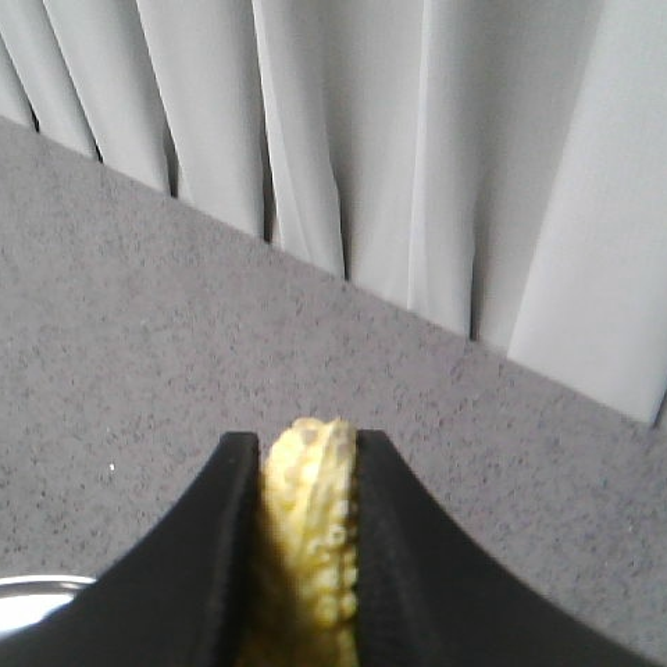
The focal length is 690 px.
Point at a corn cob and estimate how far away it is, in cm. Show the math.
Position in the image: (302, 610)
Edge pixels: (254, 542), (355, 542)
Size in pixels = 355 - 254 = 101 px
Actual size ≈ 1.2 cm
Distance from the camera = focal length × actual size / size in pixels = 690 × 1.2 / 101 = 8.2 cm
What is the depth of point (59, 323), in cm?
53.7
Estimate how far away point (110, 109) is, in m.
0.640
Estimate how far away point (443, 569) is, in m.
0.076
